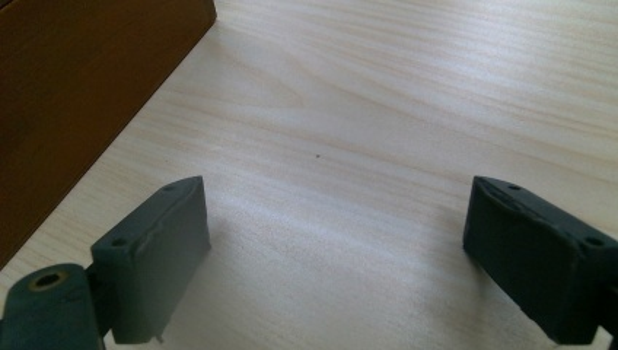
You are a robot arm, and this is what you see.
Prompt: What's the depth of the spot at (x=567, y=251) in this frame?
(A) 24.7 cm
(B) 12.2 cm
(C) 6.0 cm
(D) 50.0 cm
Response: (C)

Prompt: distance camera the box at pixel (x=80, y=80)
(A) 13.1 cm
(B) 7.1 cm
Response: (A)

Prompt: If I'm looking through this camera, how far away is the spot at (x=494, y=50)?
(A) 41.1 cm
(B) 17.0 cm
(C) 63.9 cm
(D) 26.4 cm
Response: (B)

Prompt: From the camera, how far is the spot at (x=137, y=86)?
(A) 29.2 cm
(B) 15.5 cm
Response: (B)

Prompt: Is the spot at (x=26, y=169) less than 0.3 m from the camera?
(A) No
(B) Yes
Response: (B)

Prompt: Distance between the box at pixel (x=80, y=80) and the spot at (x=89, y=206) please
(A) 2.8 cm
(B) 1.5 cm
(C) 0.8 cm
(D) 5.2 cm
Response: (D)

